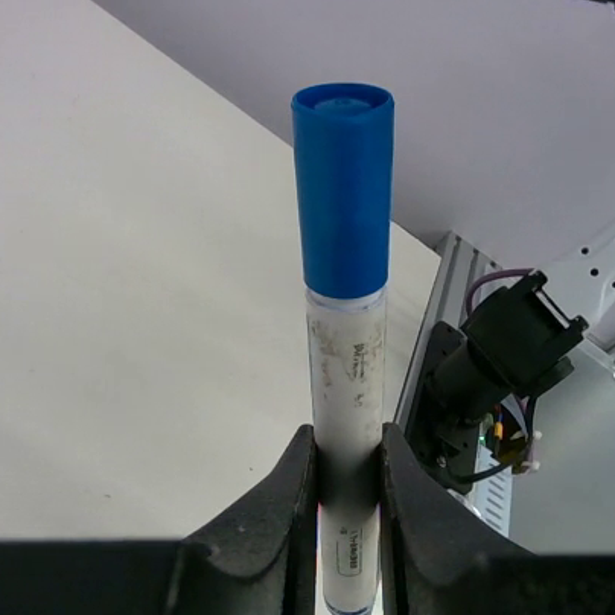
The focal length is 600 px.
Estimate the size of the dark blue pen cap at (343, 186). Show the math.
Actual size ≈ 3.2 cm
Edges: (343, 84), (343, 297)
Apparent size = 297 − 84 = 213 px
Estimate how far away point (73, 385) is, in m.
0.376
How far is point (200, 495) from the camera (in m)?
0.380
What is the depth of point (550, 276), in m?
0.456
